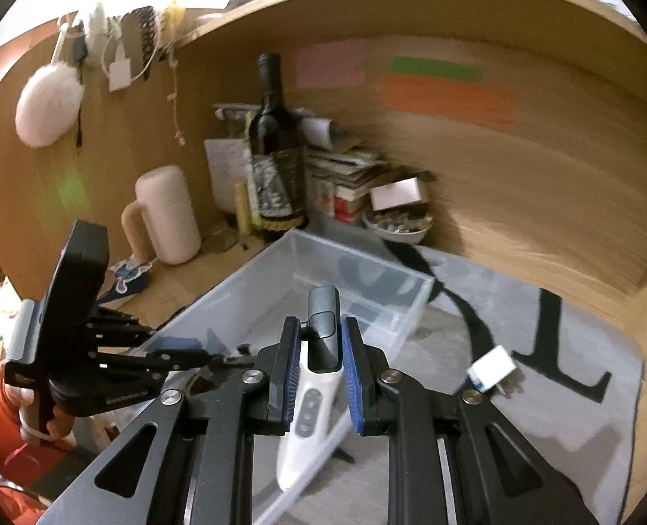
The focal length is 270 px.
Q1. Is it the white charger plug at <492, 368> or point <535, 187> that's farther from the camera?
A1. Point <535, 187>.

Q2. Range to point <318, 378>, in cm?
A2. 20.2 centimetres.

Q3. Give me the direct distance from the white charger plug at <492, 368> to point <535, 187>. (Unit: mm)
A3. 271 millimetres.

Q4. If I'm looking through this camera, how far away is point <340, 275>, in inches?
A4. 11.4 inches.

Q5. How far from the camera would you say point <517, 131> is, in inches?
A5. 10.3 inches.

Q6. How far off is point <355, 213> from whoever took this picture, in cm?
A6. 39.7 centimetres.

